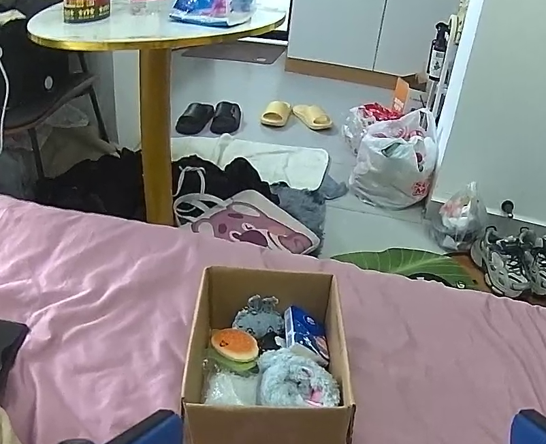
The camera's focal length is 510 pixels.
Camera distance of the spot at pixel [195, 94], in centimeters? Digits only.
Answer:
230.6
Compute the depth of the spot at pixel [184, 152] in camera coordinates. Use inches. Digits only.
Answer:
69.5
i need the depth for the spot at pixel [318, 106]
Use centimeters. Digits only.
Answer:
225.5
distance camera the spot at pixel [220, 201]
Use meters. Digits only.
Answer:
1.368
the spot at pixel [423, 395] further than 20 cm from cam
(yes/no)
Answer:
yes
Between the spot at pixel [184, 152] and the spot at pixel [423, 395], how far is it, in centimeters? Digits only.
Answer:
141.0
